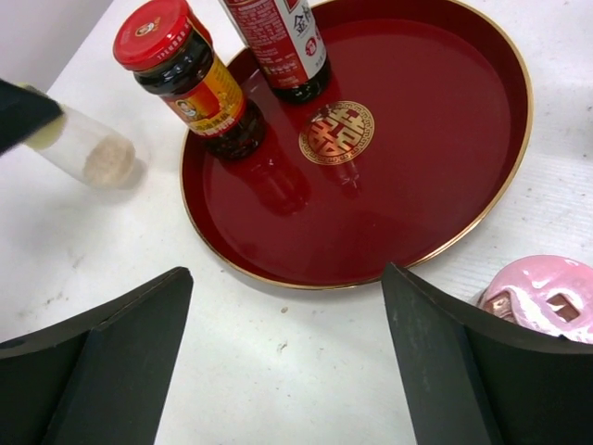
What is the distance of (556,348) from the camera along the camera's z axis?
0.200ft

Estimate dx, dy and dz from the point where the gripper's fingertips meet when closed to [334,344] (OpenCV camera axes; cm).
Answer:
(3.1, 6.6, 11.2)

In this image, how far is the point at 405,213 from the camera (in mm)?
276

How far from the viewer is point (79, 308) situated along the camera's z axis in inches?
14.22

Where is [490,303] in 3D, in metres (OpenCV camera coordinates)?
(0.076, 0.031, 0.143)

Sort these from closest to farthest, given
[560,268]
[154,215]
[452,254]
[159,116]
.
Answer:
[560,268] → [452,254] → [154,215] → [159,116]

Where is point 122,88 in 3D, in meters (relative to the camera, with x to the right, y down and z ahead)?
(-0.239, -0.187, 0.492)

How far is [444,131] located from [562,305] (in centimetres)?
19.2

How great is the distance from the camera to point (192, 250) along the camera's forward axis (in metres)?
0.340

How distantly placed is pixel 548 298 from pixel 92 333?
151mm

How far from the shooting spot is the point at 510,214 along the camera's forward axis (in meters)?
0.254

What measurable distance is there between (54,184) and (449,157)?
465mm

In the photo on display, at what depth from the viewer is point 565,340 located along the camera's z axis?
0.072 metres

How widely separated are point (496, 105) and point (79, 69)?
585mm

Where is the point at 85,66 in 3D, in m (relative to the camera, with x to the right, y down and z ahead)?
(-0.327, -0.245, 0.554)

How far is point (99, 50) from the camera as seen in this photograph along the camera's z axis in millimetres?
558

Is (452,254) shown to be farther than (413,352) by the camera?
Yes

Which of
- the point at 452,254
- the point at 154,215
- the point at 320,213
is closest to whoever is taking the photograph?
the point at 452,254

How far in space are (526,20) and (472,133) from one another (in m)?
0.125

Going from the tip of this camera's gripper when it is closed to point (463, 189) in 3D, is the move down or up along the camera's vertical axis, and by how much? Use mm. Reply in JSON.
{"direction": "up", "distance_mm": 46}

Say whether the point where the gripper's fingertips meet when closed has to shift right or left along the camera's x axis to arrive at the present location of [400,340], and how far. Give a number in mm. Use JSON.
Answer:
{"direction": "right", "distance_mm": 40}

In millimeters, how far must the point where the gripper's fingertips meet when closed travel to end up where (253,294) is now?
158

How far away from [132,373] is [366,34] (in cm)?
37.3

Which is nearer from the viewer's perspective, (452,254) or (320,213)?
(452,254)

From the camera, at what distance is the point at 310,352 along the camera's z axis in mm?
264

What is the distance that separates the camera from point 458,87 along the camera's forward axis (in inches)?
11.95

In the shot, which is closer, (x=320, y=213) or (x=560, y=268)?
(x=560, y=268)
